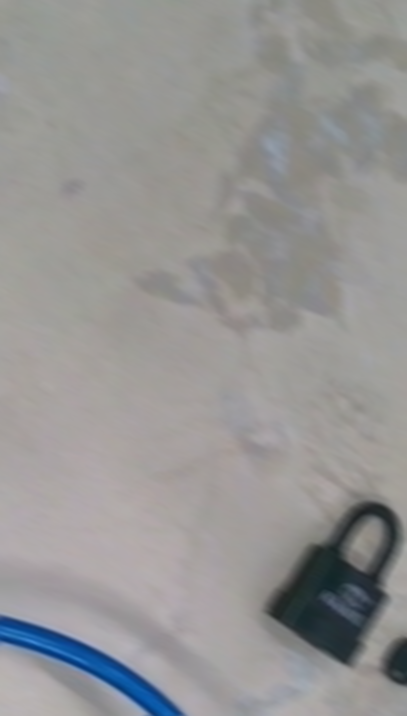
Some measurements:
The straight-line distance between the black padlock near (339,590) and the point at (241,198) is 8.3 inches.
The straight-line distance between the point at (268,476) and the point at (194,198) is 5.9 inches.
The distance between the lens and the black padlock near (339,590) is 19.0 inches.
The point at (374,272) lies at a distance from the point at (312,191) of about 2.3 inches.
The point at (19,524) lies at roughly 16.8 inches from the camera.
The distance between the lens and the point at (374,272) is 19.8 inches.
